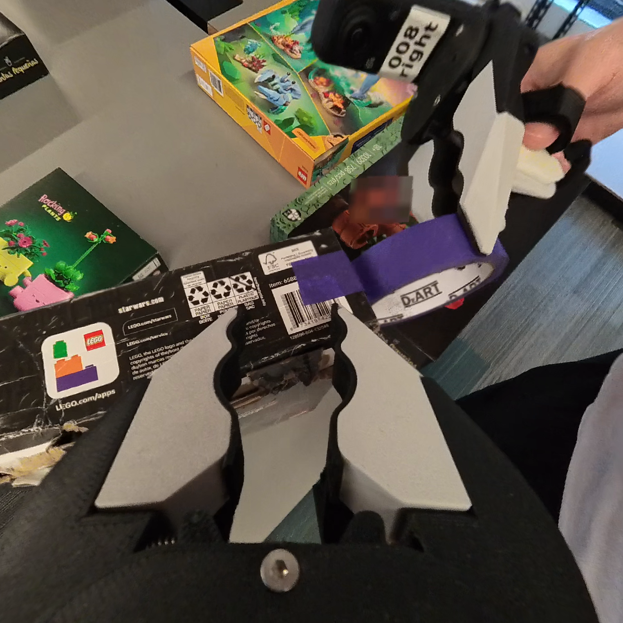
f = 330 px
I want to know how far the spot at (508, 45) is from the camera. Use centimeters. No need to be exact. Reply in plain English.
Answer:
In this image, the depth of the spot at (508, 45) is roughly 18 cm.
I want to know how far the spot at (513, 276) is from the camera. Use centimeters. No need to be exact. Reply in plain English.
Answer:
In this image, the depth of the spot at (513, 276) is roughly 136 cm.
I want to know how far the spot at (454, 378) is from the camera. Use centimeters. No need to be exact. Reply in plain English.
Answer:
In this image, the depth of the spot at (454, 378) is roughly 116 cm.
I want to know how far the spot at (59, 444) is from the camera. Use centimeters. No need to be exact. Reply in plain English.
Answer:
In this image, the depth of the spot at (59, 444) is roughly 12 cm.
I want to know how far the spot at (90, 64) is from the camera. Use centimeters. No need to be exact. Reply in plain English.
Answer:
In this image, the depth of the spot at (90, 64) is roughly 57 cm.
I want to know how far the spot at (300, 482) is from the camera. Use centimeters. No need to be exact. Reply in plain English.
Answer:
In this image, the depth of the spot at (300, 482) is roughly 36 cm.
